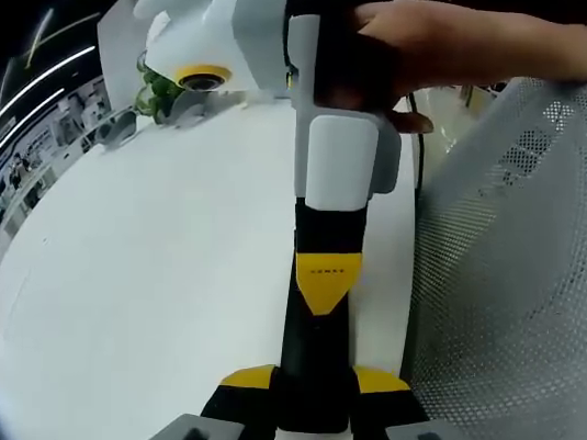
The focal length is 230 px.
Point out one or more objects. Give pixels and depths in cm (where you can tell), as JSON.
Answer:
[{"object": "black remote", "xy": [320, 331], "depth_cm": 10.6}, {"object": "white mesh basket", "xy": [534, 299]}]

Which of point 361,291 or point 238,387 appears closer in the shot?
point 238,387

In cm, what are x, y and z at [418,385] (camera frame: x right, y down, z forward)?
(7.3, 9.6, 9.6)

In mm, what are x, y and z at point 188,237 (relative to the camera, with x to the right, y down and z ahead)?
(-99, 14, 202)

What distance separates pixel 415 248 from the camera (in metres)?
0.174

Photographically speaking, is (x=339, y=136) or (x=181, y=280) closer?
(x=339, y=136)

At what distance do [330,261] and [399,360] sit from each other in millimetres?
80

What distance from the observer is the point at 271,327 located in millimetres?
136

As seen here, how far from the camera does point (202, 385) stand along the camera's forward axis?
0.110 meters

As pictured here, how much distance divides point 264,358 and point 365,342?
0.062 m

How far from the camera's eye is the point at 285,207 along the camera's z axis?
0.215 metres

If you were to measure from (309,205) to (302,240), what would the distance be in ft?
0.052

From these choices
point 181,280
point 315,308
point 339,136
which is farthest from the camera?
point 181,280

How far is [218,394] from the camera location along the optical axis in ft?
0.219

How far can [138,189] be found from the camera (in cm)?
29.1

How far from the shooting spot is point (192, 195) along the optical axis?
0.824 feet

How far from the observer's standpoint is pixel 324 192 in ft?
0.236

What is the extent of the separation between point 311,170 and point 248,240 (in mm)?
132
